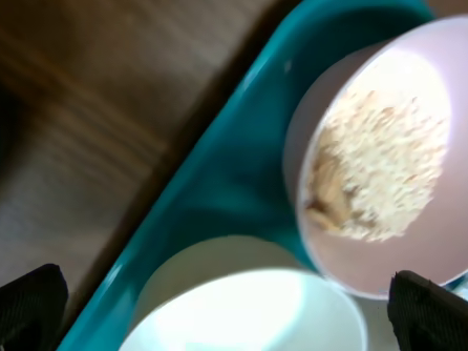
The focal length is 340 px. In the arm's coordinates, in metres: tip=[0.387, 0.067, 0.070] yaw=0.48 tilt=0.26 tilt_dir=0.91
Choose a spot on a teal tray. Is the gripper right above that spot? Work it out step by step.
Teal tray: at (221, 199)
Where the gripper would land: (191, 185)
Error right in the image ≈ 0.016 m
Error up in the image ≈ -0.012 m
Image right, in the arm's axes = (cos(yaw), sin(yaw)) = (cos(0.48), sin(0.48)) = (0.887, 0.462)
Image up, in the arm's axes = (-sin(yaw), cos(yaw)) = (-0.462, 0.887)
Move = error right · image right + error up · image up = 0.016 · (0.887, 0.462) + (-0.012) · (-0.462, 0.887) = (0.020, -0.003) m
Goal = tip + move = (0.387, 0.067) + (0.020, -0.003) = (0.407, 0.064) m
Distance to move = √(0.020² + (-0.003)²) = 0.02022 m
Lined up (within 0.02 m)? 0.02022 ≥ 0.02, so no
